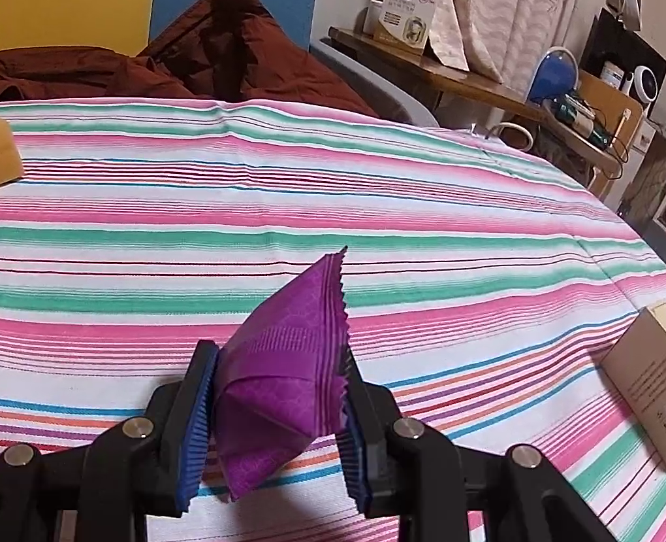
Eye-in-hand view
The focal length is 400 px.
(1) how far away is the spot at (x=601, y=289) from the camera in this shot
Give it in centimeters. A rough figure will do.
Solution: 30 centimeters
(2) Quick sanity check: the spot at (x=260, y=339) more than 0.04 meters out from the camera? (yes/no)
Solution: Yes
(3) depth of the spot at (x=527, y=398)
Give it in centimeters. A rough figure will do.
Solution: 18 centimeters
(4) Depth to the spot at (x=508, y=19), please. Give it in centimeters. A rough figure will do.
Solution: 113 centimeters
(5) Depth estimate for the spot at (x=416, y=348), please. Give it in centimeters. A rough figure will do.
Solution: 19 centimeters
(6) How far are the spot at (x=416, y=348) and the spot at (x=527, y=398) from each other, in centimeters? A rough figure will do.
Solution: 7 centimeters
